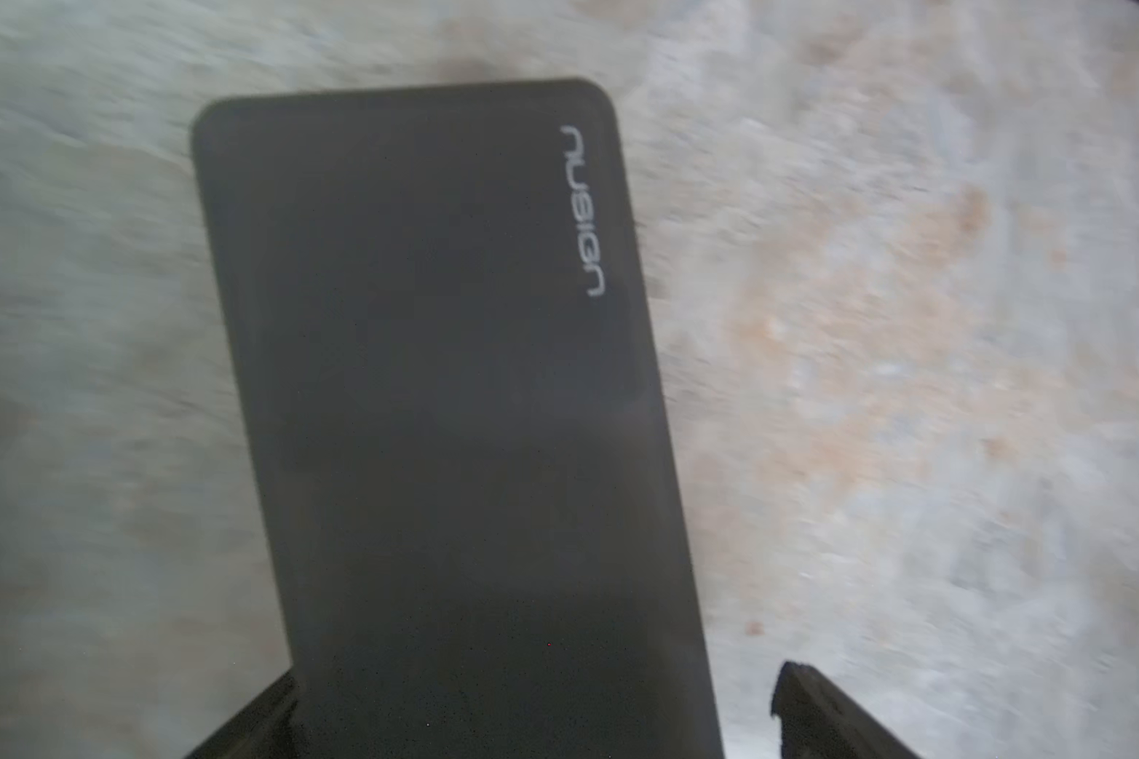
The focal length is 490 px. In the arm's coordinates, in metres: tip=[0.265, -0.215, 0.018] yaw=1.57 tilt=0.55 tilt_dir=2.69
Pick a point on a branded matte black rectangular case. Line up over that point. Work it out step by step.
Branded matte black rectangular case: at (424, 227)
Where the gripper would land: (546, 654)
Gap right in the image ≈ -0.026 m
Gap up in the image ≈ 0.079 m
Image right, in the arm's axes = (cos(yaw), sin(yaw)) = (cos(1.57), sin(1.57)) = (0.001, 1.000)
Image up, in the arm's axes = (-sin(yaw), cos(yaw)) = (-1.000, 0.001)
Move = gap right × image right + gap up × image up = -0.026 × (0.001, 1.000) + 0.079 × (-1.000, 0.001) = (-0.079, -0.026) m
Goal = tip + move = (0.265, -0.215) + (-0.079, -0.026) = (0.186, -0.241) m
Distance to move = √((-0.079)² + (-0.026)²) = 0.083 m
Lined up before moving (within 0.02 m)? 0.083 ≥ 0.02, so no
